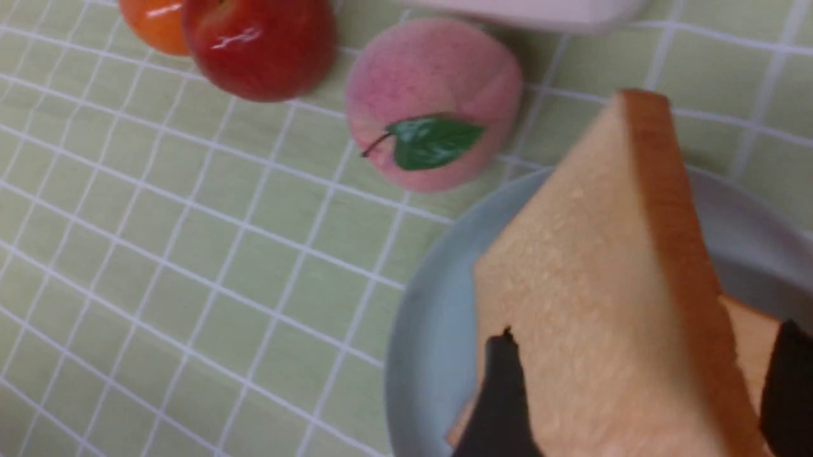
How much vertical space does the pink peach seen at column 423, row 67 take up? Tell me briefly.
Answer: Its top is 73 mm up.
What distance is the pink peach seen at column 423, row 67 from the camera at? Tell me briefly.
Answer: 235 mm or so.
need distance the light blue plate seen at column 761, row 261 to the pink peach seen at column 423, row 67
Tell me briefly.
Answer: Close to 155 mm.
